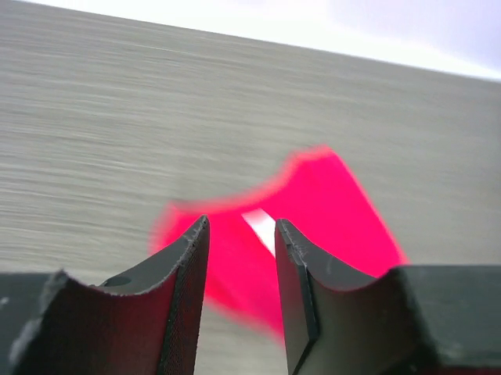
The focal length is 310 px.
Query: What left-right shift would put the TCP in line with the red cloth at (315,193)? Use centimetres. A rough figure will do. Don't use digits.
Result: Right: seven centimetres
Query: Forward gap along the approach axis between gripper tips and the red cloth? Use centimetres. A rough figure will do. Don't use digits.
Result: Thirteen centimetres
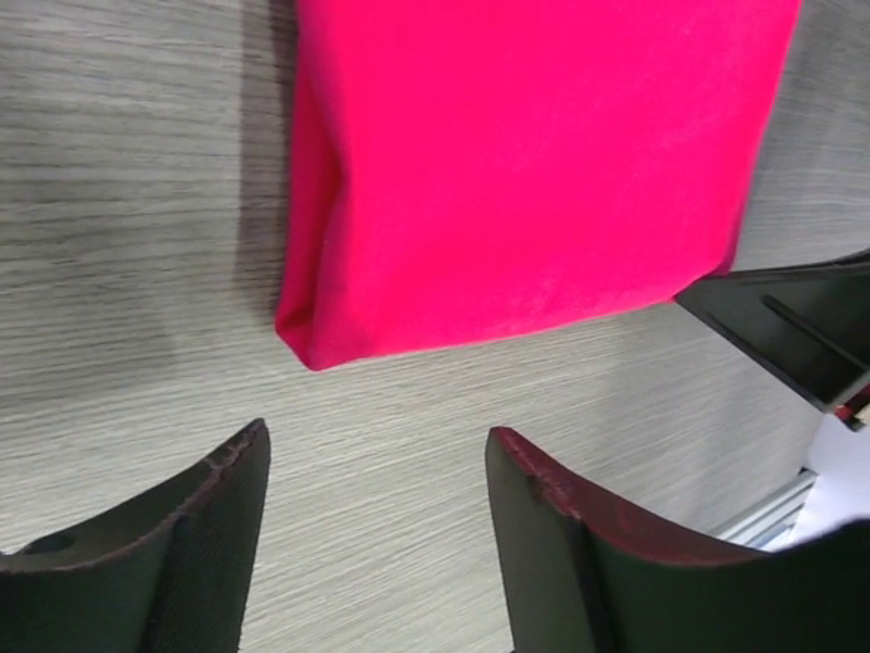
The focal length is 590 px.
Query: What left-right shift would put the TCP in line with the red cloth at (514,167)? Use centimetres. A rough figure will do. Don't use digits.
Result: Right: four centimetres
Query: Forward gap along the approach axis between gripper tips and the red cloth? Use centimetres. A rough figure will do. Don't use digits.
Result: Eight centimetres
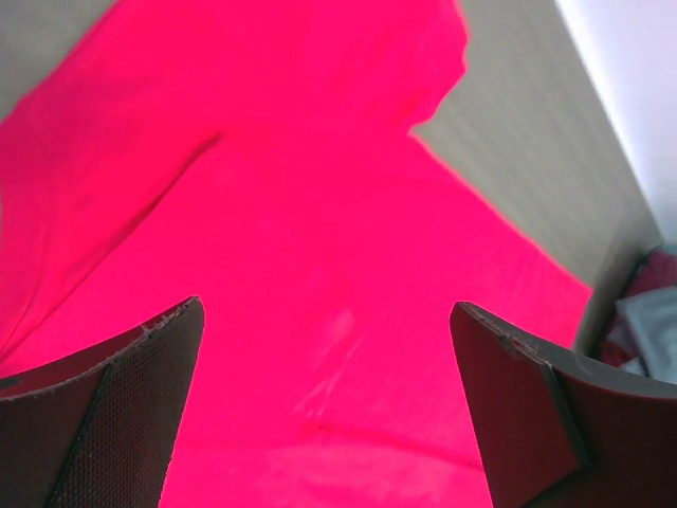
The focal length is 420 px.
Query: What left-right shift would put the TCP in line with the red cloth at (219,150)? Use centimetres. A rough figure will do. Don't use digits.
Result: Left: seven centimetres
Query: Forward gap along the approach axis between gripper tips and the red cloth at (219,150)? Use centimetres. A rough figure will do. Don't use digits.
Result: Twelve centimetres
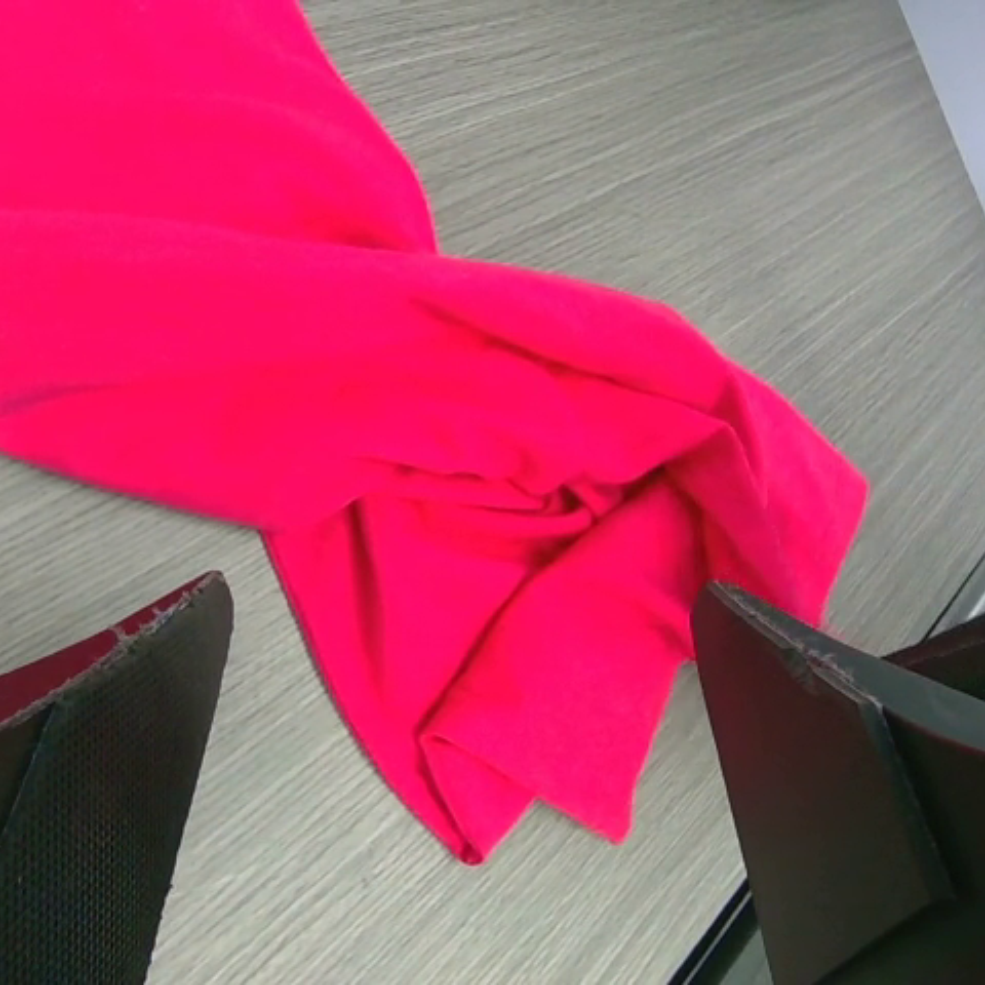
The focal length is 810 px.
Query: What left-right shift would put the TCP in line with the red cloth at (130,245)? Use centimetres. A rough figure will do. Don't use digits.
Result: Left: nine centimetres
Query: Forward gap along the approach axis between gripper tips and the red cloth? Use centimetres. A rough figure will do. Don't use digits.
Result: Eleven centimetres
